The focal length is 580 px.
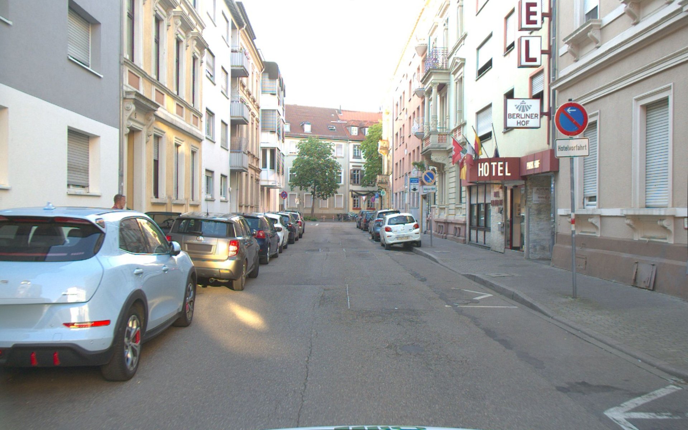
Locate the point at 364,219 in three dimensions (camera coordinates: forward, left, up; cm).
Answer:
(4664, -121, -60)

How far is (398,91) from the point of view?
54.4 m

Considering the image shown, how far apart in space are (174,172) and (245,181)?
17034 mm

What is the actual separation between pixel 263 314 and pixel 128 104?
367 inches

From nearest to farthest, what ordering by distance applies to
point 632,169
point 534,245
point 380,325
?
point 380,325 < point 632,169 < point 534,245

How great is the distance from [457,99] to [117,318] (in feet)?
84.3

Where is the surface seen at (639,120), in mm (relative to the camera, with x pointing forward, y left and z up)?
(11716, -5867, 1747)

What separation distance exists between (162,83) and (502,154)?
12.3 metres

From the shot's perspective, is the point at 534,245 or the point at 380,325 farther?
the point at 534,245

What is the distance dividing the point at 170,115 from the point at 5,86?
409 inches

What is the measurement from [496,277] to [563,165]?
13.7 feet

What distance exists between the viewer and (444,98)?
3256 centimetres

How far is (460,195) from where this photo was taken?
29103mm

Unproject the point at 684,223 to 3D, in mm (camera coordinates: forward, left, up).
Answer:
(10216, -5920, -207)

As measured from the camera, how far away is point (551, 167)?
1596 centimetres

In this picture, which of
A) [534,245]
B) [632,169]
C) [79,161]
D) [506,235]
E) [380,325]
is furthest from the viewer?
[506,235]

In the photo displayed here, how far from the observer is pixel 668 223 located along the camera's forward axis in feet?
34.4

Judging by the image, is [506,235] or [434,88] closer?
[506,235]

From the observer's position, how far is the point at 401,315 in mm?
8891

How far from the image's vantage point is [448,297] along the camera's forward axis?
1089cm

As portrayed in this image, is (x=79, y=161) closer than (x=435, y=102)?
Yes

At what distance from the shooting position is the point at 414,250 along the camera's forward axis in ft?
81.2

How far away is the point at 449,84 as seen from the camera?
30.6 meters
